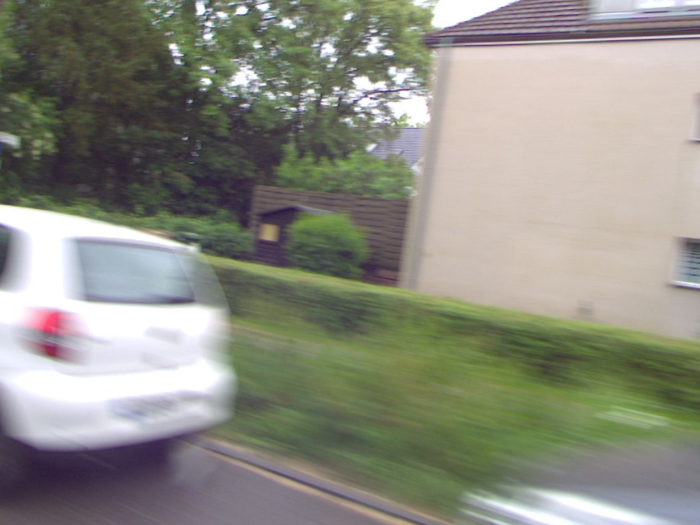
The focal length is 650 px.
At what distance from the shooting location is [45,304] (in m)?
3.37

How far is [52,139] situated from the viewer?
17575mm

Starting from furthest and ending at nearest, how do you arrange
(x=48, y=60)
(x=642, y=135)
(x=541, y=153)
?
1. (x=48, y=60)
2. (x=541, y=153)
3. (x=642, y=135)

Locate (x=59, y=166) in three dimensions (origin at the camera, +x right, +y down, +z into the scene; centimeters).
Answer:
(-895, -282, 1955)

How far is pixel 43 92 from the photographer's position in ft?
58.9

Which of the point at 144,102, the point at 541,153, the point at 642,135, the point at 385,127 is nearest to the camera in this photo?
the point at 642,135

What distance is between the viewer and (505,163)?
1424 centimetres

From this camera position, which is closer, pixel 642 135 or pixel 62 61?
pixel 642 135

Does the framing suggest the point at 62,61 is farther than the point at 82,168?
No

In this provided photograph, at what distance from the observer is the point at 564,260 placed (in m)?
13.5

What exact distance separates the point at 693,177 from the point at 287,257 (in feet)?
30.4

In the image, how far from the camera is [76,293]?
3.41 metres

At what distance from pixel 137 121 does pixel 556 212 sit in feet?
44.1

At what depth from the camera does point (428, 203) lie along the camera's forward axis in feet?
49.3

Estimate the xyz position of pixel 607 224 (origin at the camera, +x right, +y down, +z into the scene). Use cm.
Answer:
(506, -73, 1315)

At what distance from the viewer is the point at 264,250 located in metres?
17.3

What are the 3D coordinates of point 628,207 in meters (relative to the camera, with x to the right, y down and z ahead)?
(5.40, -1.02, 12.96)

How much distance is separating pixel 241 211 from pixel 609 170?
1819 cm

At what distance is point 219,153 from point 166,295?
2068 cm

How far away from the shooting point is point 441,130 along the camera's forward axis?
15.0 metres

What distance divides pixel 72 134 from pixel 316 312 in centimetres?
1197

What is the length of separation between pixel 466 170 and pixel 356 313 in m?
6.11

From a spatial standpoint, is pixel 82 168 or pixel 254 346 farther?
pixel 82 168
